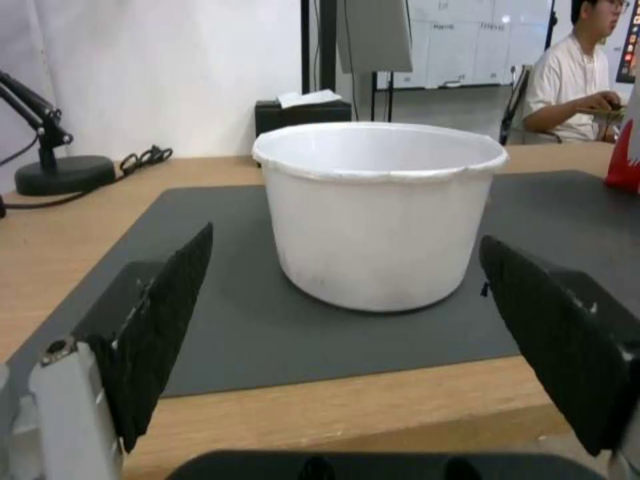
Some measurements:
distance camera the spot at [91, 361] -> 7.2 centimeters
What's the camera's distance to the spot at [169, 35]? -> 71.4 centimeters
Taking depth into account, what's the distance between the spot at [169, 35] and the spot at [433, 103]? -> 292.4 centimeters
